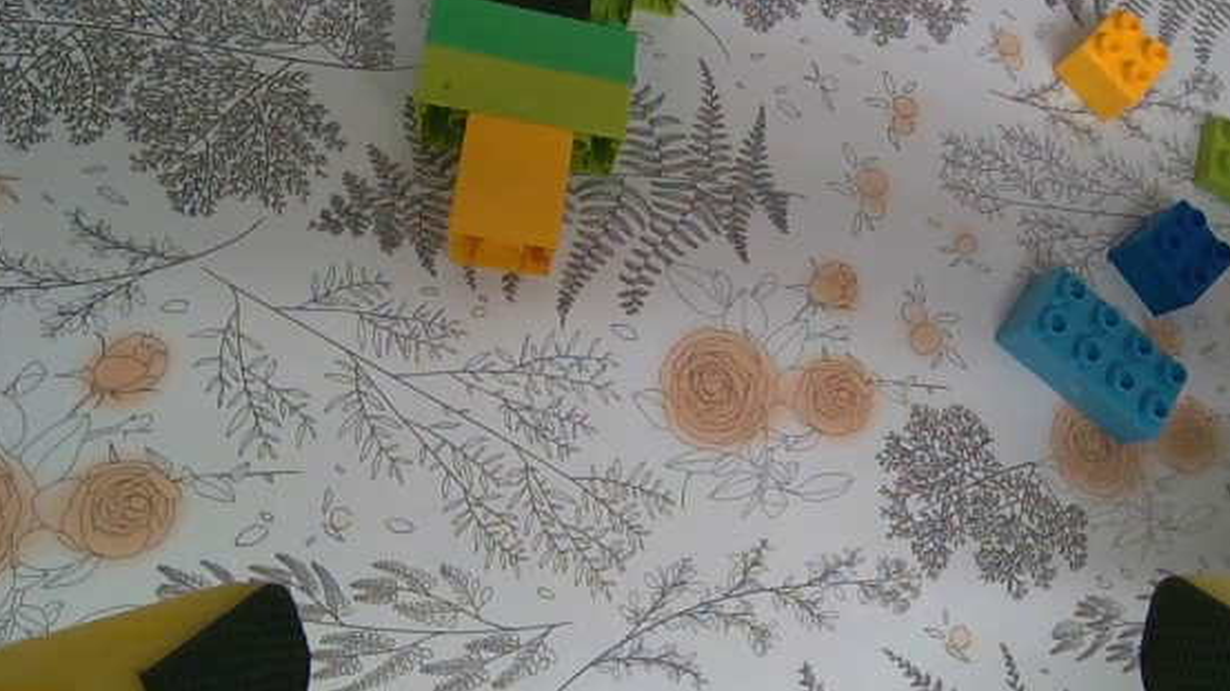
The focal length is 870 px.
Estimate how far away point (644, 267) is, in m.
0.29
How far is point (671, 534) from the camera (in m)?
0.27
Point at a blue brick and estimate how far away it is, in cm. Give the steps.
Position in the image: (1080, 345)
Edge pixels: (1020, 296), (1169, 416)
Apparent size = sqrt((1169 - 1020)**2 + (416 - 296)**2) = 191 px
Actual size ~ 6.7 cm
Depth = focal length * actual size / apparent size = 870 * 6.7 / 191 = 30.5 cm
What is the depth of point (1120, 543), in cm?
31.3
